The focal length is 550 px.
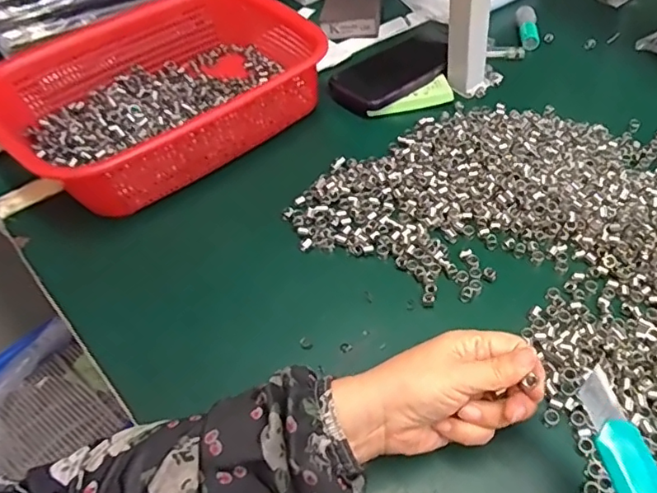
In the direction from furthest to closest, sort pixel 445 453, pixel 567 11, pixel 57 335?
pixel 57 335 > pixel 567 11 > pixel 445 453

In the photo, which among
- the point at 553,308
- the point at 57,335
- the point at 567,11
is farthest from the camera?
the point at 57,335

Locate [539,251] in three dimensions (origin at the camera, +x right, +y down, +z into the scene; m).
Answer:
(0.181, 0.004, 0.441)

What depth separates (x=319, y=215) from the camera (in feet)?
1.638

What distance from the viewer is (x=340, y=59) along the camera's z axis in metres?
0.662

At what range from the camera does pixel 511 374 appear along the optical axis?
0.993 ft

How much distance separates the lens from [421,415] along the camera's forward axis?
12.04 inches

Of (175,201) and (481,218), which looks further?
(175,201)

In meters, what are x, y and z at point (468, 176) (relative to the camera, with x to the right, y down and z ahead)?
(0.132, -0.066, 0.495)

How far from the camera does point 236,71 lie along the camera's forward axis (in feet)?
2.142

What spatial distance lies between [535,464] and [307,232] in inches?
10.42

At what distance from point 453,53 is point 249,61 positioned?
0.235 meters

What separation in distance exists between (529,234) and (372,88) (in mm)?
255

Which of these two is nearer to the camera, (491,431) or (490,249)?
(491,431)

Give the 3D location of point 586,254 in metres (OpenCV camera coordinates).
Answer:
(0.218, 0.006, 0.429)

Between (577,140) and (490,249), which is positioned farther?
(577,140)

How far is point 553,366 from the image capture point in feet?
1.204

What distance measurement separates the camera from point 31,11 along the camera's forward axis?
0.663 metres

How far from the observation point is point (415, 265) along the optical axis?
17.64 inches

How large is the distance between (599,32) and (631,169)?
29.1 cm

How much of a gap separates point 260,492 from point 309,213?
0.822 feet

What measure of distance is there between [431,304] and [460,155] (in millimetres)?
167

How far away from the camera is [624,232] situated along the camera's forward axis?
42.3 centimetres
